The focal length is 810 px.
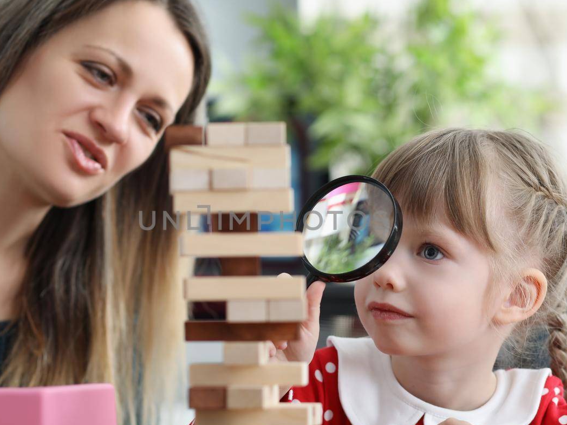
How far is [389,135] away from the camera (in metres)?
2.69

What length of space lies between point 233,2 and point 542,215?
2.36 meters

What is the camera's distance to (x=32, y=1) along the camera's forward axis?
4.35 feet

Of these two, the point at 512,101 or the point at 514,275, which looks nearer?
the point at 514,275

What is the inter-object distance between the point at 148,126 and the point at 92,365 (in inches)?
16.5

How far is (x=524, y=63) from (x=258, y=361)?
8.91ft

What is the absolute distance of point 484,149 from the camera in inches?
40.7

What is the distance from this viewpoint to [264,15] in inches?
125

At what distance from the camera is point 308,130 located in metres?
2.87

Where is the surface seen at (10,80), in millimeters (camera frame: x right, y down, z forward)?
(-436, -211, 1292)

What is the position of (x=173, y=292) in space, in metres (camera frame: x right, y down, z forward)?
(-0.21, 0.15, 1.51)

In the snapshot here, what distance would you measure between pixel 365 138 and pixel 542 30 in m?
0.93

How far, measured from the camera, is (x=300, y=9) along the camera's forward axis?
10.2ft

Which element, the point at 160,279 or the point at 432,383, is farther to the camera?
the point at 160,279

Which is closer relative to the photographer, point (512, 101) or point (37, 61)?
point (37, 61)

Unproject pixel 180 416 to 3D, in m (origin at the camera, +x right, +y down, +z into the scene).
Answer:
(-0.25, 0.50, 1.98)

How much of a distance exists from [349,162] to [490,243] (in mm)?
1889

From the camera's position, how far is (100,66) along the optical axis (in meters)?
1.22

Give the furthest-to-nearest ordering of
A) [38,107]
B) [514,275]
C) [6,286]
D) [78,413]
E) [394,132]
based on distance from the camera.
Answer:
1. [394,132]
2. [6,286]
3. [38,107]
4. [514,275]
5. [78,413]

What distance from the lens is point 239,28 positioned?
319cm

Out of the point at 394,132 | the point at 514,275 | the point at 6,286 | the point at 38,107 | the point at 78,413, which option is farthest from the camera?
the point at 394,132

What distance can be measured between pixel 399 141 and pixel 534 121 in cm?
70

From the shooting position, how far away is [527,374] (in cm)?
106
